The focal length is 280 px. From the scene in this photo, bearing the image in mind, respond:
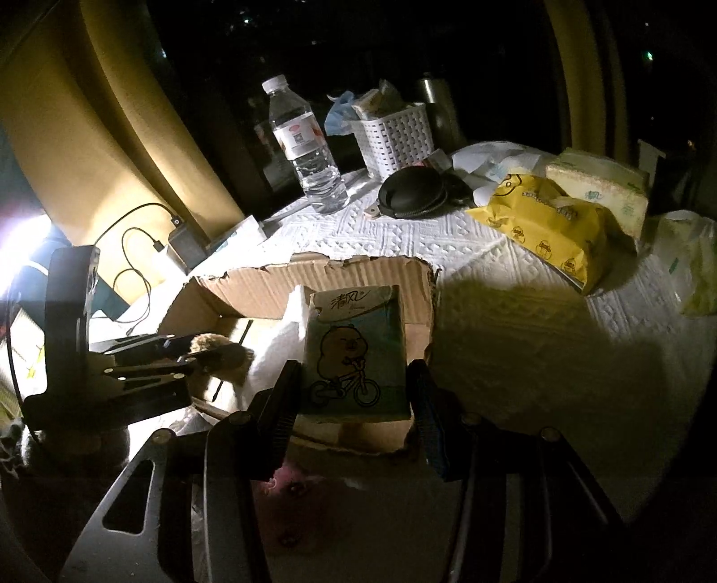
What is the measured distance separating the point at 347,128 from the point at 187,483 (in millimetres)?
521

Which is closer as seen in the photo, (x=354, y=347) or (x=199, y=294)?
(x=354, y=347)

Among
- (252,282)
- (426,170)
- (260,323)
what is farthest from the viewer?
(426,170)

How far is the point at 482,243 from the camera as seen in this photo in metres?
0.27

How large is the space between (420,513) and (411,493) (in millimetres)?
16

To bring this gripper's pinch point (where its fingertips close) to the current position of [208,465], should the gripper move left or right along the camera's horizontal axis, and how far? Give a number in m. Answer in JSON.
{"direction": "left", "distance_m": 0.039}

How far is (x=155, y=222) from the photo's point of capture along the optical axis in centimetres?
35.4

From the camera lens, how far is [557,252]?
0.619 ft

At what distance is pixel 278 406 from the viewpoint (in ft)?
0.28

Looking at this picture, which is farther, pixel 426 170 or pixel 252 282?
pixel 426 170

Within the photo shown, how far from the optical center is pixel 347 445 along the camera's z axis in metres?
0.17

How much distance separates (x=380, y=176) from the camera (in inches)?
16.62

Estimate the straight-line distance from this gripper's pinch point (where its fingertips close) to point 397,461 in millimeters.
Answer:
85

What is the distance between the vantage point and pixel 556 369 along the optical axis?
15.7 centimetres

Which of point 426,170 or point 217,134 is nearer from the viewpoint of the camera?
point 426,170

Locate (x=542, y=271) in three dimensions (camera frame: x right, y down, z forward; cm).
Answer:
(17.7, -2.0, 21.6)

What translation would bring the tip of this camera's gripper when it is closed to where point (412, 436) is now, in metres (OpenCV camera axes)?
(0.037, 0.059, 0.034)

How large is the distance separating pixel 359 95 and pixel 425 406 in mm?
431

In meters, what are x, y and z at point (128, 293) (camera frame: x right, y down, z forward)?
(-0.450, 0.002, 0.411)

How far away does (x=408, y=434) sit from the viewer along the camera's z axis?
6.23 inches

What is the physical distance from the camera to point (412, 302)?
0.679 feet

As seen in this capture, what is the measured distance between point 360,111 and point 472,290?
0.953 feet

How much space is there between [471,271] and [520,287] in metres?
0.05

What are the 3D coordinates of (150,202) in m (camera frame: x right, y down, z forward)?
(-0.324, -0.142, 0.330)

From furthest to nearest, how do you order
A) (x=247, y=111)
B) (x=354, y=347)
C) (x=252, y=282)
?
(x=247, y=111), (x=252, y=282), (x=354, y=347)

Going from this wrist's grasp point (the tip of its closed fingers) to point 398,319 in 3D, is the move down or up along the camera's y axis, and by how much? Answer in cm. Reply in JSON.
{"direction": "up", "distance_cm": 2.5}

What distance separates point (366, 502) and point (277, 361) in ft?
0.37
